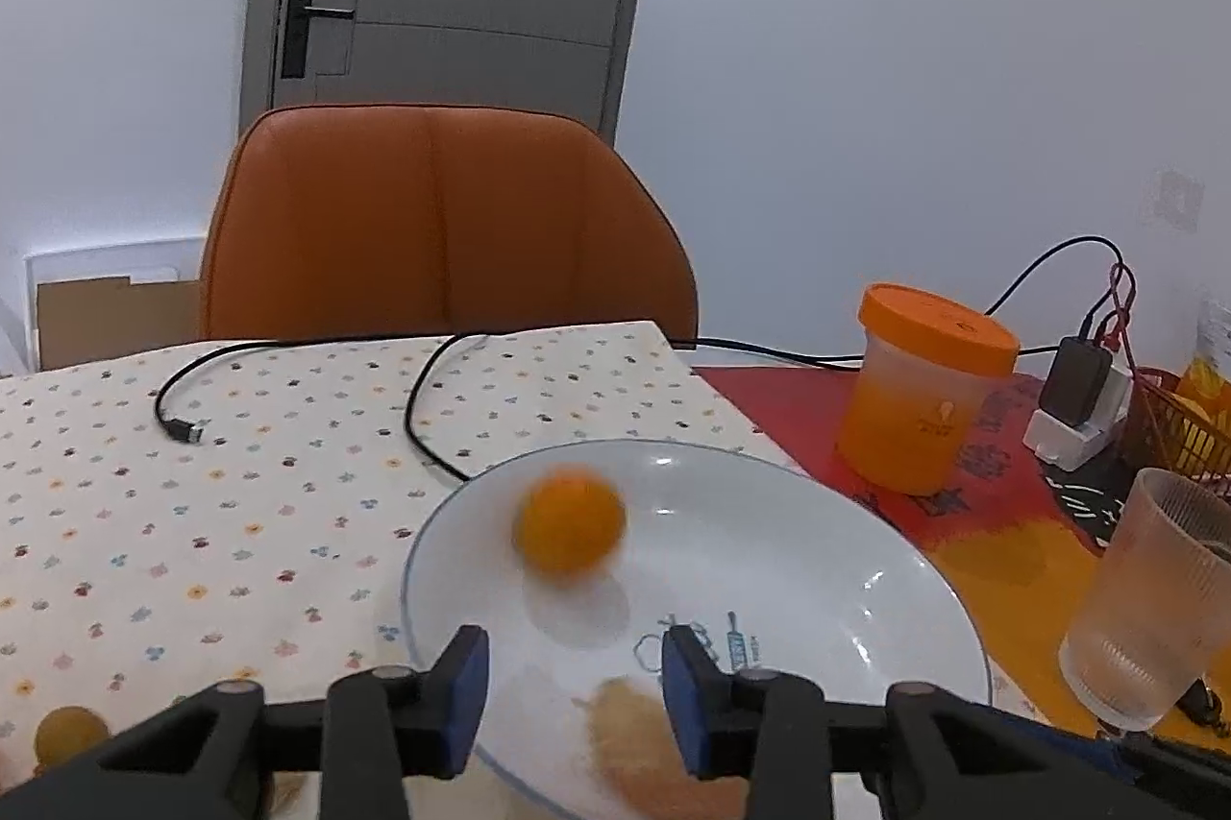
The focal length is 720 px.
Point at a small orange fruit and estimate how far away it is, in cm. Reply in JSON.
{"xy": [570, 526], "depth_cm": 26.1}
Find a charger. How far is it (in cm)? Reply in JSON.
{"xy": [1077, 399], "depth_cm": 46.9}
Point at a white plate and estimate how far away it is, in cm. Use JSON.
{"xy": [856, 591], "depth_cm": 28.0}
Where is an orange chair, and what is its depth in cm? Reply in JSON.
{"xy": [443, 227], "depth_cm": 61.8}
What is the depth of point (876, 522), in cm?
29.2
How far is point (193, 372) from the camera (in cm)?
39.7
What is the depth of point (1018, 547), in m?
0.37
